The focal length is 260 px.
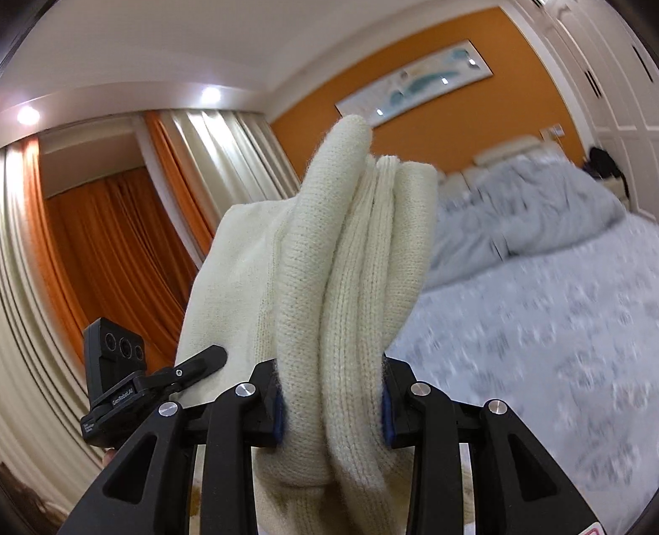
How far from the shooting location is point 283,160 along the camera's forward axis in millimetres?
2419

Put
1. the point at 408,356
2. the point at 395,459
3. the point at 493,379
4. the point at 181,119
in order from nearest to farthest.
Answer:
the point at 395,459 < the point at 493,379 < the point at 408,356 < the point at 181,119

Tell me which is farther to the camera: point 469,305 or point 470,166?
point 470,166

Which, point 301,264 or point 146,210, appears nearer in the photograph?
point 301,264

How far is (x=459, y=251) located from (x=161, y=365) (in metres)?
2.054

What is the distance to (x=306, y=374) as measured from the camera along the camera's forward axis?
3.18 inches

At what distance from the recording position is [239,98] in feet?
6.409

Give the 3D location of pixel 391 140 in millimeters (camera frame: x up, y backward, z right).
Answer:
(1099, -2028, 531)

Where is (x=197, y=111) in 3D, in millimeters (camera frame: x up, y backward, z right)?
(1348, -1730, -1124)

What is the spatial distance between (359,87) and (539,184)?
5.637ft

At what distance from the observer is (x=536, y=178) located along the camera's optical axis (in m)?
1.215

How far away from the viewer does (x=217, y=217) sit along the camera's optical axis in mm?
1575

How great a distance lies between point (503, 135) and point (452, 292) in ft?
5.092

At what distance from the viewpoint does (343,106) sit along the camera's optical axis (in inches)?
82.47

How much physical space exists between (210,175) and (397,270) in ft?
6.245

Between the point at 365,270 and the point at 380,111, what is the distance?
2.376 metres

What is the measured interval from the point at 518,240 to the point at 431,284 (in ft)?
1.618

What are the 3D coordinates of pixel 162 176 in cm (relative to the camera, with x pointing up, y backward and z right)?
(61.6, -140.2, -110.9)

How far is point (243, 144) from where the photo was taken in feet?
6.756

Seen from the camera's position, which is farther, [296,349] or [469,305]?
[469,305]

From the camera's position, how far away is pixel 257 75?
5.897 ft

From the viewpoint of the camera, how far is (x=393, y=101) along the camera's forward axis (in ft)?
6.230

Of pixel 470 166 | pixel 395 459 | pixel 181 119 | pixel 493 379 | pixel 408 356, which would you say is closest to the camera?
pixel 395 459
